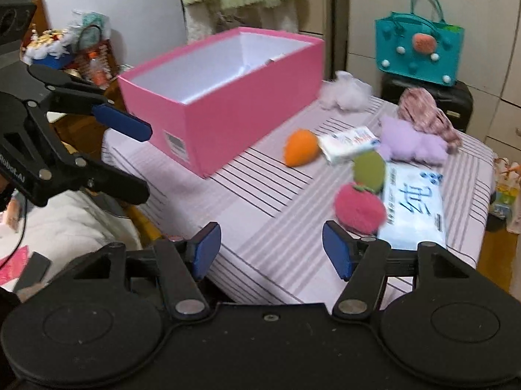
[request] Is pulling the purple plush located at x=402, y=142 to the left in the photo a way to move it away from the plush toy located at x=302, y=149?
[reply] no
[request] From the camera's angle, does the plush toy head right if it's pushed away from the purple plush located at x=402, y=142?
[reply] no
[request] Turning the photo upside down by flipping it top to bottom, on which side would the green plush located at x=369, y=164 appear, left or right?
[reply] right
